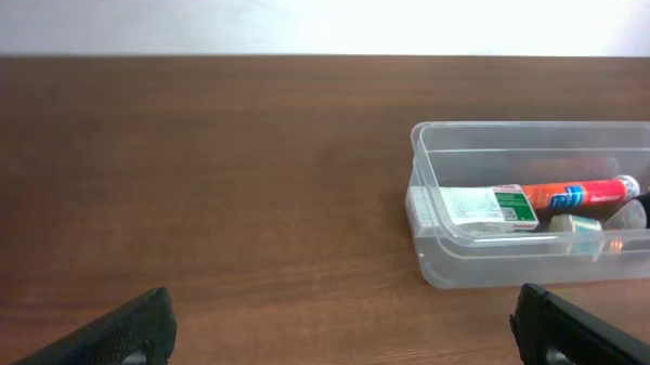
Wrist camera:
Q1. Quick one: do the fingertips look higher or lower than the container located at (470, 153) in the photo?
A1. In the photo, the fingertips appear lower than the container located at (470, 153).

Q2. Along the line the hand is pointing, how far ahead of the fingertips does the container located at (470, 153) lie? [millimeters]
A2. Still 267 mm.

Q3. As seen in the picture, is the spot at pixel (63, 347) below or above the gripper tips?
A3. The spot at pixel (63, 347) appears below the gripper tips in the picture.

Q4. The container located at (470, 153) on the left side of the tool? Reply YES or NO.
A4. NO

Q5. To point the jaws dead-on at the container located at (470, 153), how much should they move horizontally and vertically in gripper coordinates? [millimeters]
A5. You'd move 126 mm right and 61 mm down.

